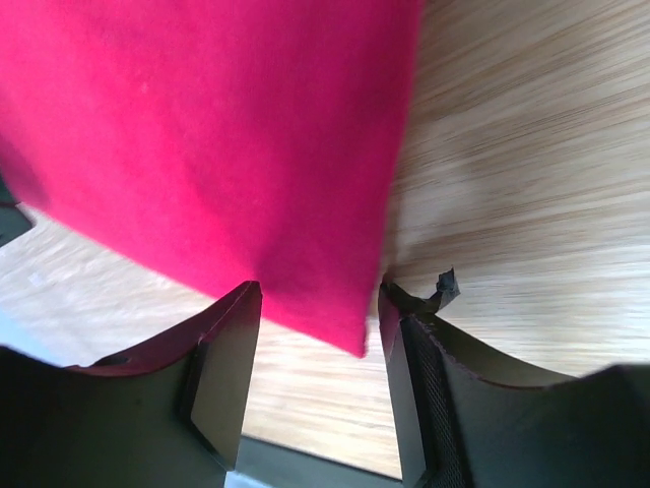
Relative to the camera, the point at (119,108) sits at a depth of 13.8 cm.
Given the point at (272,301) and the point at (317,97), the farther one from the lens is the point at (272,301).
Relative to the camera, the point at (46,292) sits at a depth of 40.8 cm.
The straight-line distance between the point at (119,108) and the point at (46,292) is 36.1 cm.
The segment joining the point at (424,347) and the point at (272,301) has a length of 9.3 cm.
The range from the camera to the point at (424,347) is 9.1 cm.
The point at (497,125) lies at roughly 9.4 cm from the camera.
